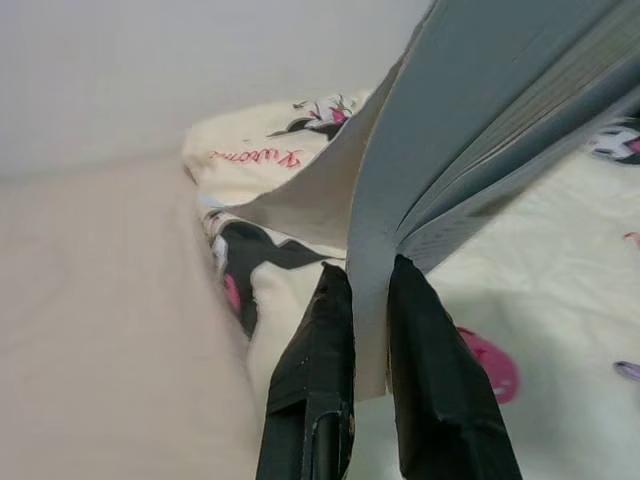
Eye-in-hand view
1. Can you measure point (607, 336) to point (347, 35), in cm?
approx. 77.3 centimetres
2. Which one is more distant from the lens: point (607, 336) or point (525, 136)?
point (607, 336)
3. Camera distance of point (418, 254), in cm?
approx. 10.2 centimetres
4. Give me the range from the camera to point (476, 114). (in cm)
approx. 8.2 centimetres
